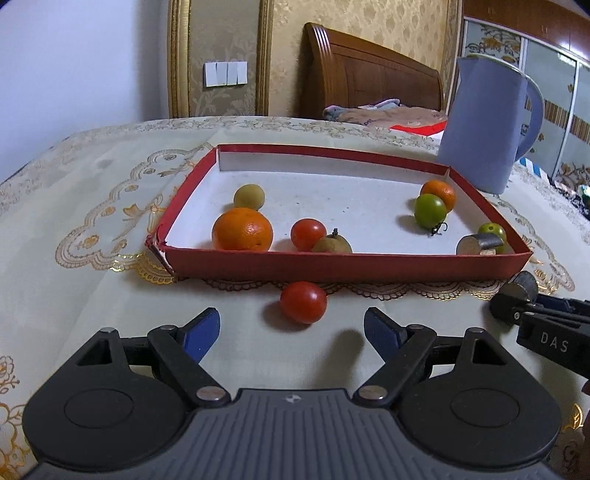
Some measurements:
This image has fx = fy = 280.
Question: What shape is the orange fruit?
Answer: The orange fruit is round, like a ball.

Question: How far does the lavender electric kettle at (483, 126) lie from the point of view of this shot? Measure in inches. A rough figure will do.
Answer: 13 inches.

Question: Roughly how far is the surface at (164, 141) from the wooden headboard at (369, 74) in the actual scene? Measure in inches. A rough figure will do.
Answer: 51 inches.

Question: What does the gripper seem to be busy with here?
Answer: It seems to be about to pick up a small red tomato, perhaps to put it in the box with the other produce.

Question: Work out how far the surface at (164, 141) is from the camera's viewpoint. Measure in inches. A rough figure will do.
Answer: 17 inches.

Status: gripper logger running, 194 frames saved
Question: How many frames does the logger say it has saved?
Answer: 194 frames

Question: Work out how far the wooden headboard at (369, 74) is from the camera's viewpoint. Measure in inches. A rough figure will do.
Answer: 50 inches.

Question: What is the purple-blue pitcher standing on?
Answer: It is standing on the table covered with a pale, gold-patterned cloth.

